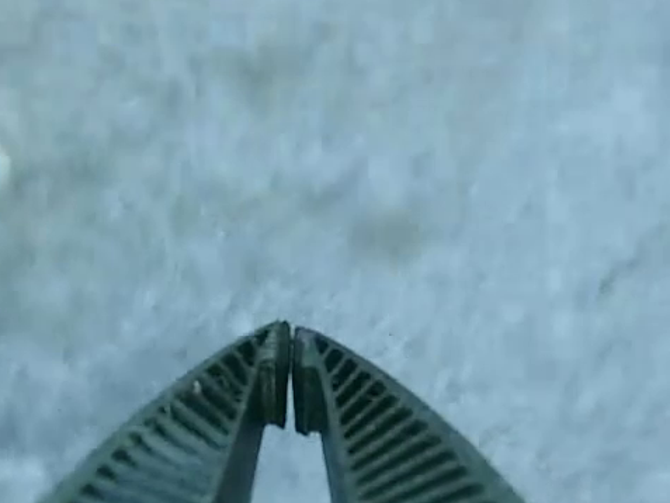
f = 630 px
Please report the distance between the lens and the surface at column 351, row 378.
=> The distance between the lens and the surface at column 351, row 378 is 4.4 inches.
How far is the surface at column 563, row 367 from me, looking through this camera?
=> From where the picture was taken, the surface at column 563, row 367 is about 6.4 inches away.
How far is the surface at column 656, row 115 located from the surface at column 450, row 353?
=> Measured point to point, the surface at column 656, row 115 and the surface at column 450, row 353 are 3.5 inches apart.
